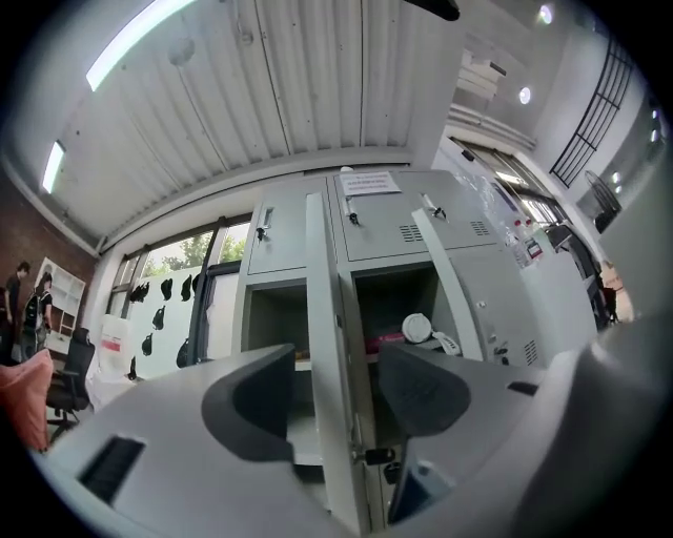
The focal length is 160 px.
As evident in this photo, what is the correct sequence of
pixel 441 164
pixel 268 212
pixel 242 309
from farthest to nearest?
pixel 441 164 → pixel 268 212 → pixel 242 309

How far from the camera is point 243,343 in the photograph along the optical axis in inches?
13.41

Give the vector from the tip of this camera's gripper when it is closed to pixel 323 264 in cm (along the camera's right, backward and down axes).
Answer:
(-2.3, -3.5, -5.7)

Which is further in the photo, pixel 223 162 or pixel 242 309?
pixel 223 162

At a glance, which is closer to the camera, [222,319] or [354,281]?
[354,281]

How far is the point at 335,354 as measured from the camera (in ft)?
0.343

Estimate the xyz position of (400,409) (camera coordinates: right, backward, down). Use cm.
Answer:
(3.2, -6.4, 7.4)

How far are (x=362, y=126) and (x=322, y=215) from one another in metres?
1.708

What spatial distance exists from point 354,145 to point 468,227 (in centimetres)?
151.8

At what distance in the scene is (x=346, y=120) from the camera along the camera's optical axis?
117.8 centimetres

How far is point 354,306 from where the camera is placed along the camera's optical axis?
14.45 inches

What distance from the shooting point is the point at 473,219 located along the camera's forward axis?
1.585ft

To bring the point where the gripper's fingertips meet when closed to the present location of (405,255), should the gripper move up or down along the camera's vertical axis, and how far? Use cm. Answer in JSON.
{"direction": "up", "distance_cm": 8.7}

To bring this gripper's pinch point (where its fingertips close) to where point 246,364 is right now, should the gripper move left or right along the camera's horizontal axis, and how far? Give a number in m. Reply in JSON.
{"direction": "left", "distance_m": 0.047}

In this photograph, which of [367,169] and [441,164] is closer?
[367,169]

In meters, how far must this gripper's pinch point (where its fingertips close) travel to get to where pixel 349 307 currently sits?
0.260

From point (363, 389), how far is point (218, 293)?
1449mm

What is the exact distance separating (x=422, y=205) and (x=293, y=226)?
0.456 meters

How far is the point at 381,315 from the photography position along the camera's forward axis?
549 mm

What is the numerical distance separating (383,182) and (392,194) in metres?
0.083

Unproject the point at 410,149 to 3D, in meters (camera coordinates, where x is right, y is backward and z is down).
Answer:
(0.748, -1.360, -1.243)

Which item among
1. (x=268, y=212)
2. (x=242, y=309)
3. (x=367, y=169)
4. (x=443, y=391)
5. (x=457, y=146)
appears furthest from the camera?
(x=457, y=146)

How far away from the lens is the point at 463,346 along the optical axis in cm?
14.2

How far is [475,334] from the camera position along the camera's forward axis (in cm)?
13.7

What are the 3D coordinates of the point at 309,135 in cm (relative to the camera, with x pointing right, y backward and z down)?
(-28.5, -125.8, -128.5)

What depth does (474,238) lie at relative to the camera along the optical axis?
0.442m

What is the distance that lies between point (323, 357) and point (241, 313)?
0.362m
